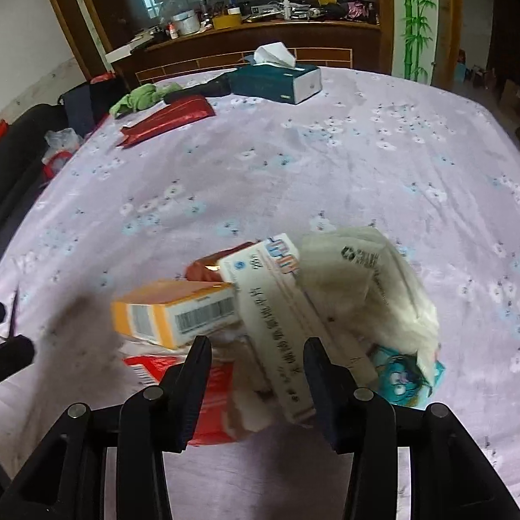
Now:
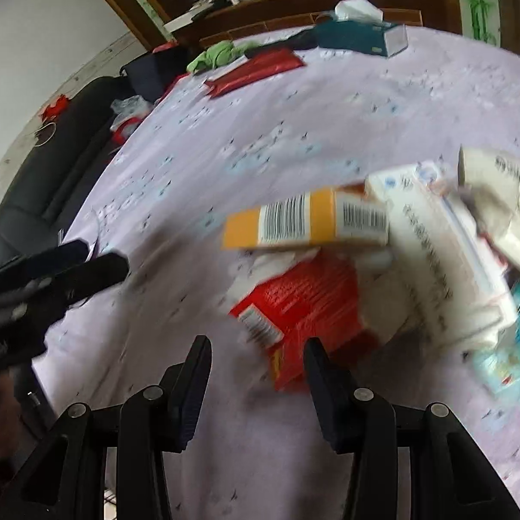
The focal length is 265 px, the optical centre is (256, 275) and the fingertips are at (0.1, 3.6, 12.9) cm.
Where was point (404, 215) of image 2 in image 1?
[250, 296]
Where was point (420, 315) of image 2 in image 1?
[272, 390]
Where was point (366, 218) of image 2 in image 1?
[206, 313]
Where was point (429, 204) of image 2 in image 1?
[276, 281]
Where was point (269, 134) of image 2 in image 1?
[163, 194]
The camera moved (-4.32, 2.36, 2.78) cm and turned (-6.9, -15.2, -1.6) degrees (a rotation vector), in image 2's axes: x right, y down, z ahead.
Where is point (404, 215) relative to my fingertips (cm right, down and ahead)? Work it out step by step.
In image 1: (250, 296)
Lens distortion: too large to triangulate
Depth ≈ 12.4 cm
Right of the camera ≈ 8.0 cm
Down from the camera ≈ -3.2 cm
Offset = (right, down, depth) - fingertips = (8.0, -3.2, 12.4) - (0.1, 3.6, 12.9) = (7.9, -6.8, -0.5) cm
If I closed now, would that point be between the fingertips? no
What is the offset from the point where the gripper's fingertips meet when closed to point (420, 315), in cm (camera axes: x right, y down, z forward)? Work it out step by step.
In image 1: (272, 390)
Lens distortion: too large to triangulate
Depth ≈ 11.3 cm
Right of the camera ≈ 8.2 cm
Down from the camera ≈ 2.0 cm
Offset = (right, down, depth) - fingertips = (8.2, 2.0, 11.3) - (0.1, 3.6, 12.9) = (8.1, -1.6, -1.6) cm
If I closed now, would that point be between the fingertips? no
